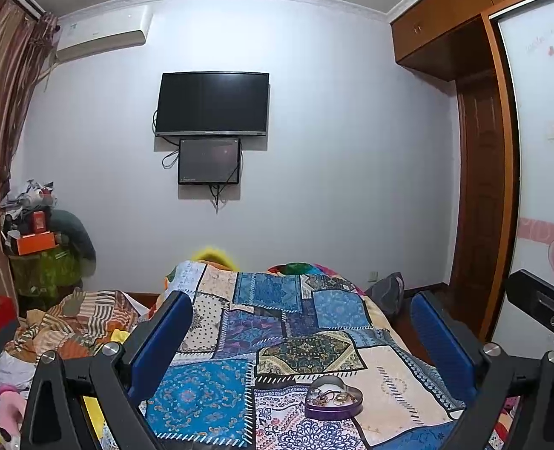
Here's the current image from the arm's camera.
Prompt: Which one is more in the foreground, the surface at (362, 1) or the surface at (446, 41)? Answer in a sentence.
Response: The closer one is the surface at (446, 41).

Prompt: Distance between the surface at (446, 41) and the surface at (421, 239) please
Use feet. Tell me briefly.
Response: Looks like 5.3 ft.

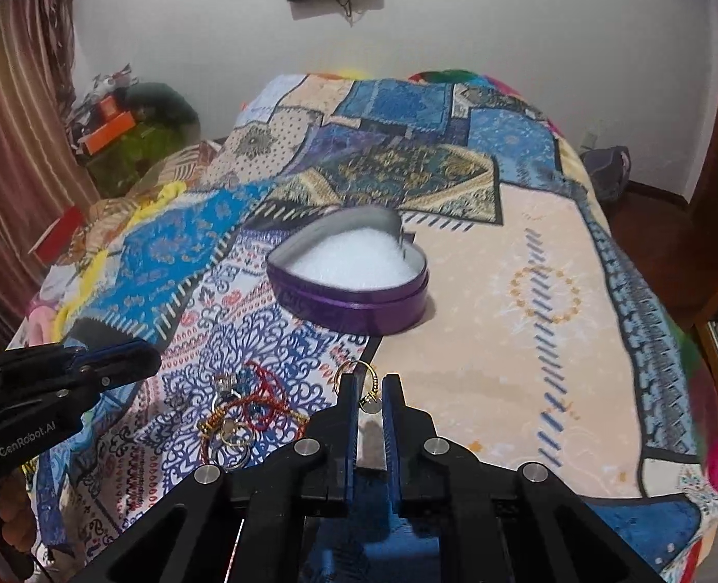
Prompt: Which one is more in the foreground, the surface at (149, 477) or the surface at (288, 327)? Answer in a sentence.
Response: The closer one is the surface at (149, 477).

Prompt: Distance between the surface at (149, 477) and the surface at (198, 65) please
Use feet. Tell me briefly.
Response: Looks like 6.1 ft.

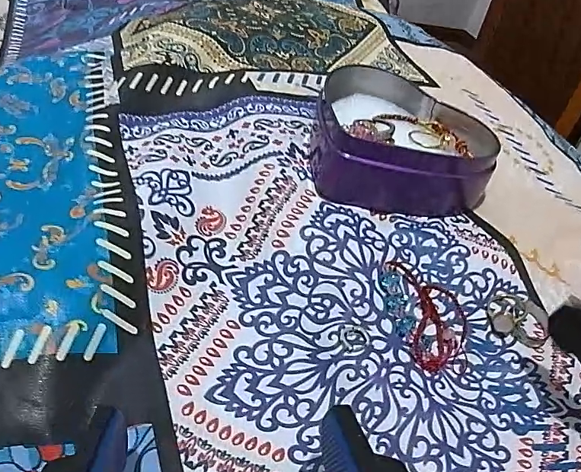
Prompt: Which one is more in the foreground, the surface at (132, 209) or the surface at (50, 441)? Answer in a sentence.
Response: The closer one is the surface at (50, 441).

Prompt: Distance between the surface at (256, 57) and the surface at (50, 441) please
Use feet. Tell me briefly.
Response: Looks like 0.9 ft.

